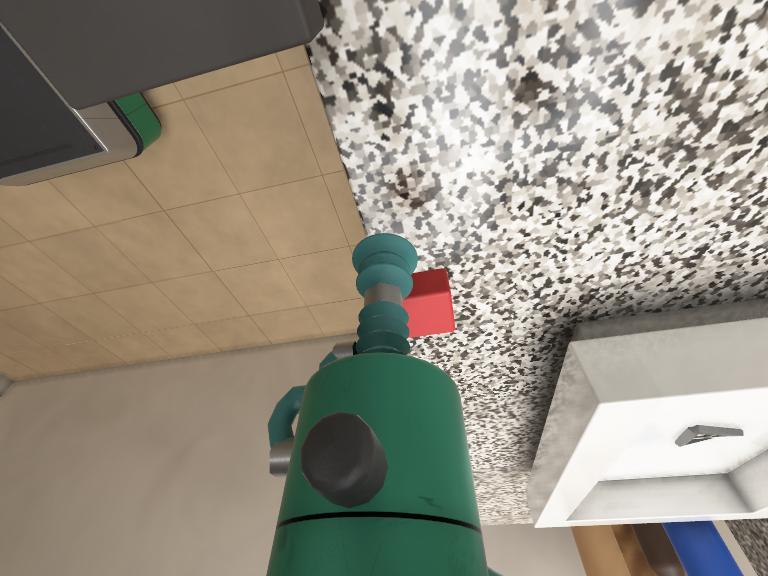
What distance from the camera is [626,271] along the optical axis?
236mm

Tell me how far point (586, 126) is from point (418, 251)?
113 millimetres

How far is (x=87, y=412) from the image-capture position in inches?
72.15

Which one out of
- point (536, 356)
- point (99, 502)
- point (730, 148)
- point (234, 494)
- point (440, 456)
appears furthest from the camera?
point (99, 502)

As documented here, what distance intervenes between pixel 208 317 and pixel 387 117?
1809 mm

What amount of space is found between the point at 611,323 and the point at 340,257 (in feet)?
4.005

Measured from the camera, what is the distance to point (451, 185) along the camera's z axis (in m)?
0.189

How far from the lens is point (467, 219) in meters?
0.205

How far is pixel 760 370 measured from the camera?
0.668 feet

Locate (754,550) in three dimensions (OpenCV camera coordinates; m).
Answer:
(0.842, 0.596, 0.744)

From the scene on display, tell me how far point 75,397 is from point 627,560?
2642 millimetres

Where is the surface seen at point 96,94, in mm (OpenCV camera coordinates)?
(-97, -65, 111)

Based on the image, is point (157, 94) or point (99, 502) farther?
point (99, 502)

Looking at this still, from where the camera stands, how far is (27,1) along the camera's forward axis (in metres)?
0.094

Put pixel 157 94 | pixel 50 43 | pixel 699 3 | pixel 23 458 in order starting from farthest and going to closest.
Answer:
1. pixel 23 458
2. pixel 157 94
3. pixel 699 3
4. pixel 50 43

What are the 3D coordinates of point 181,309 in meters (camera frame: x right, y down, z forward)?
(-1.026, 0.109, 1.660)

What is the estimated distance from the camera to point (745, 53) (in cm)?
14.4

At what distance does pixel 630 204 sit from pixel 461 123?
119mm

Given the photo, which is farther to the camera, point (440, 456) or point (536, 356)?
point (536, 356)

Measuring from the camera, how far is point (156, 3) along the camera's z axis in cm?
9.4

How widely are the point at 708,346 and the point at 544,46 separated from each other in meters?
0.221

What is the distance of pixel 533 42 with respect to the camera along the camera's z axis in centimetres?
14.1

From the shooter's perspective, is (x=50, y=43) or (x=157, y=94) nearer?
(x=50, y=43)
